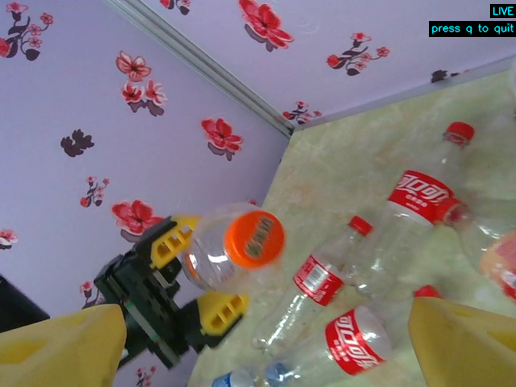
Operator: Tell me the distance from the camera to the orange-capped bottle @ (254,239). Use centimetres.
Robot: 16.2
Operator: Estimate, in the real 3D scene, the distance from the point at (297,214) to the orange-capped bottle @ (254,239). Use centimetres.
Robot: 46.1
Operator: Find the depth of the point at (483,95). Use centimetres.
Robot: 42.4
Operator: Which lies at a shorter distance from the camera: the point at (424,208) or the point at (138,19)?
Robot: point at (424,208)
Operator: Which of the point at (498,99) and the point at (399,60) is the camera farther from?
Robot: point at (399,60)
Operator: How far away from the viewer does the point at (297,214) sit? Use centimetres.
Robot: 61.7
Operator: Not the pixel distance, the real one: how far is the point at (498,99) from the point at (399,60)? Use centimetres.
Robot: 17.1
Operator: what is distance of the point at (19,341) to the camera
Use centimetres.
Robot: 7.2
